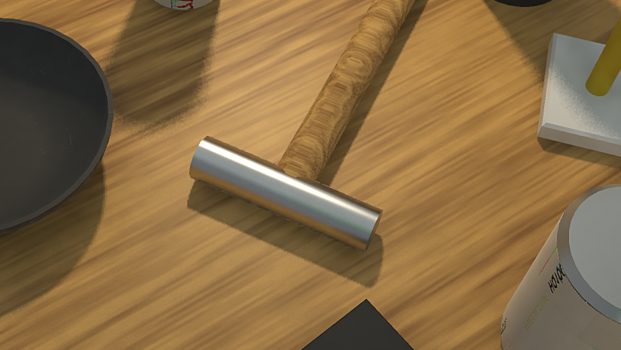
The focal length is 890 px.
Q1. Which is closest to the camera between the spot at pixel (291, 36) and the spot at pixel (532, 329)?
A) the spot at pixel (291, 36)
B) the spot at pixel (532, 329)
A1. B

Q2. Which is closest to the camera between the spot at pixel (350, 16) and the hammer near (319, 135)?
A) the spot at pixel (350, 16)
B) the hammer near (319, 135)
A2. B

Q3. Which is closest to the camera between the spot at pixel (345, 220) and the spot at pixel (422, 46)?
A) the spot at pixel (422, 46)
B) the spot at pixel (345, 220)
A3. B

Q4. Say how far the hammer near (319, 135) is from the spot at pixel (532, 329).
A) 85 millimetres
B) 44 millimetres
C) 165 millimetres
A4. C

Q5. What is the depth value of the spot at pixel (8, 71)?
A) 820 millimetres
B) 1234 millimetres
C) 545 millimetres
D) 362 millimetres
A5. C

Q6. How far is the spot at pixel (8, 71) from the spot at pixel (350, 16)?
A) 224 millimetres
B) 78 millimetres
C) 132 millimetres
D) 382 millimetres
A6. A

